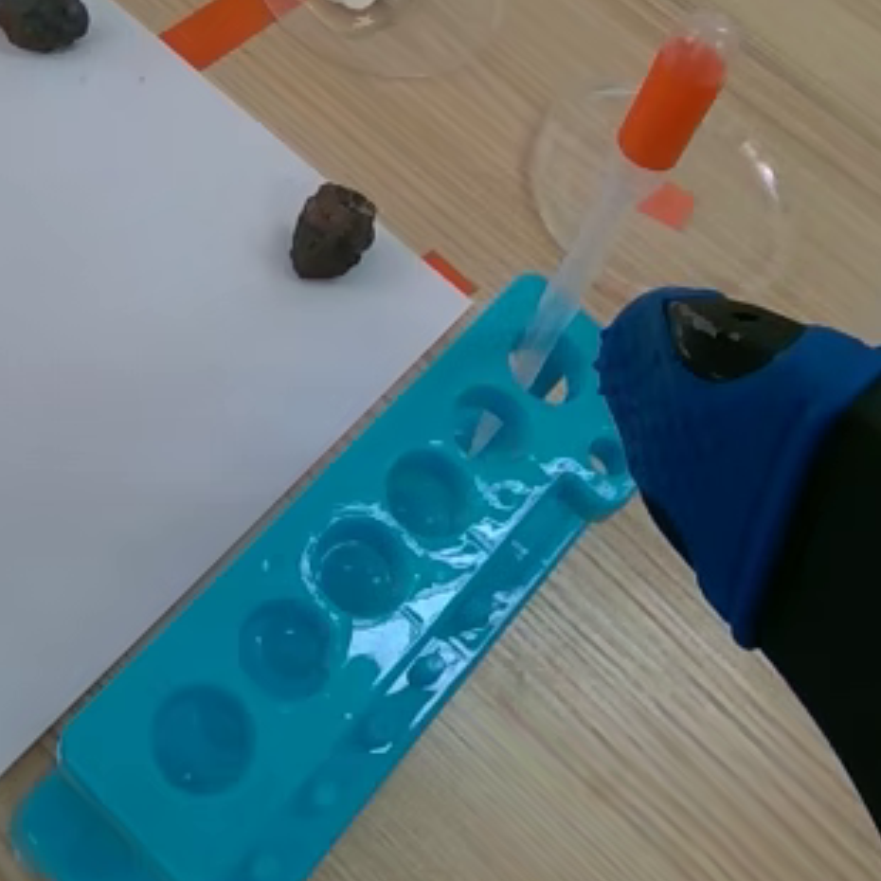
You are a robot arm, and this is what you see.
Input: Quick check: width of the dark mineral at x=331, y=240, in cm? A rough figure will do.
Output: around 2 centimetres
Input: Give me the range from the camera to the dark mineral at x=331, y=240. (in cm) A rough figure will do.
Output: around 33 centimetres
